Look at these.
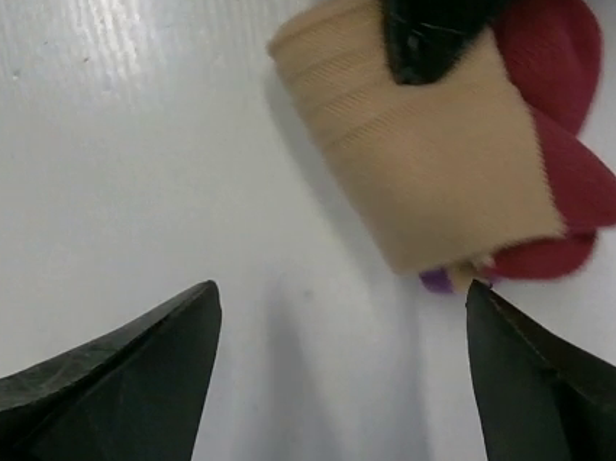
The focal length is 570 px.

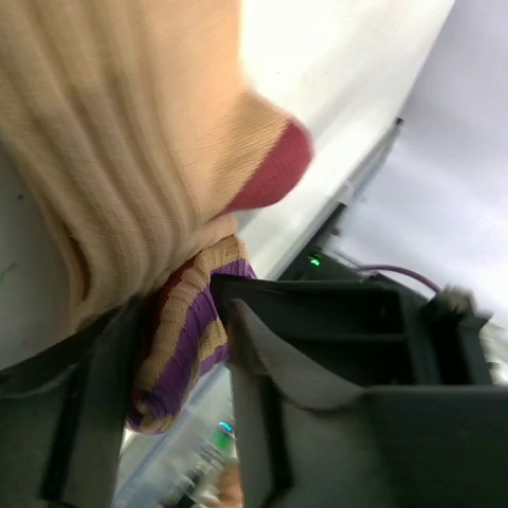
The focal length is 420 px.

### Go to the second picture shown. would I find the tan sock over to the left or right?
Left

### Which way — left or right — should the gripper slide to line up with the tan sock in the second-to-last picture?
Right

